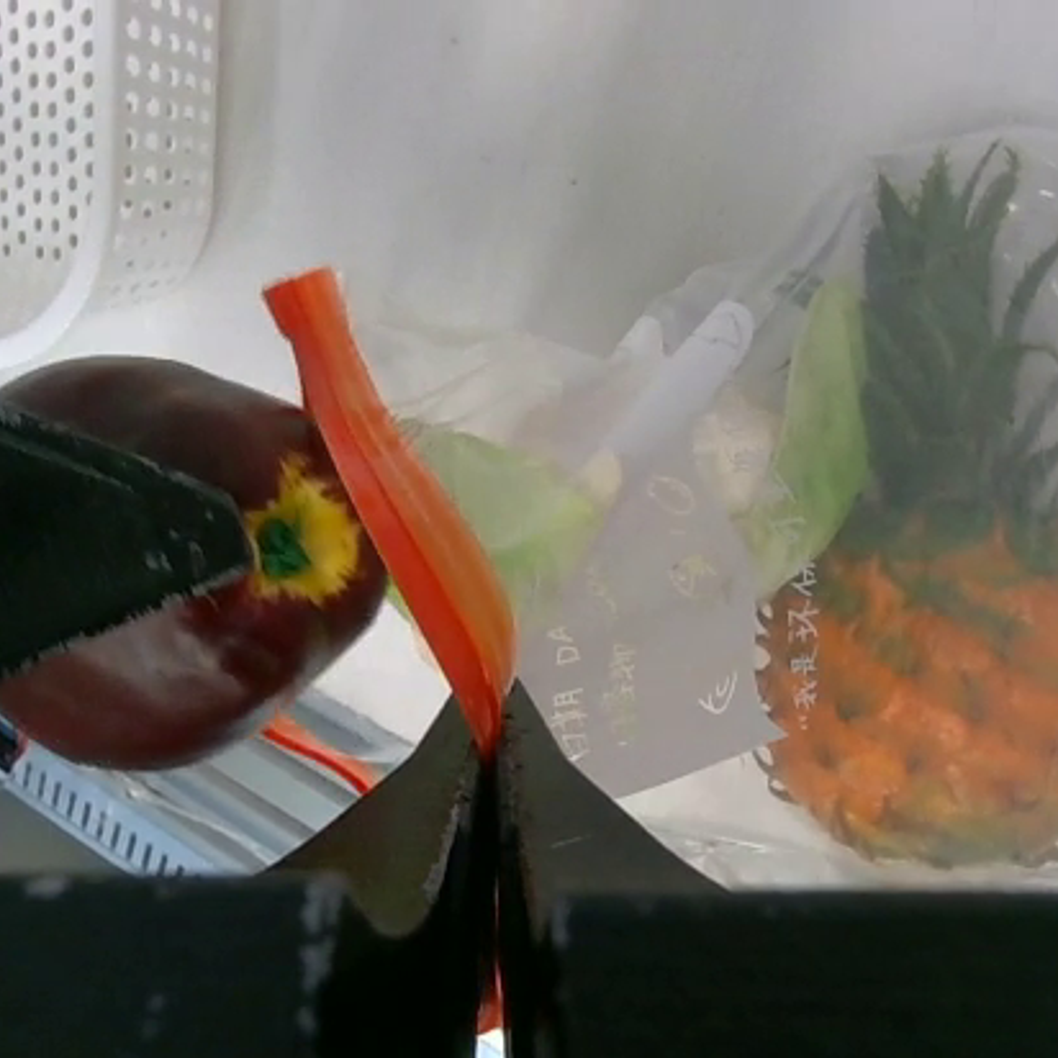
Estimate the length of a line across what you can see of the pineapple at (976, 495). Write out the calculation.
Physical span ≈ 18.8 cm
Opposite edges: (915, 860), (1012, 288)
Span in pixels = sqrt((1012 - 915)^2 + (860 - 288)^2) = 580 px
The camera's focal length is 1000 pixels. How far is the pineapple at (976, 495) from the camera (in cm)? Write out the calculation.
Depth = focal length * physical span / span in pixels = 1000 * 18.8 / 580 = 32.4 cm
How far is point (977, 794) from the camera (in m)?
0.329
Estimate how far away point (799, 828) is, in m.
0.357
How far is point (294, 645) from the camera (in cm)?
16.5
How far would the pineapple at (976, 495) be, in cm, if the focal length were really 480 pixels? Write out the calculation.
Depth = focal length * physical span / span in pixels = 480 * 18.8 / 580 = 15.6 cm
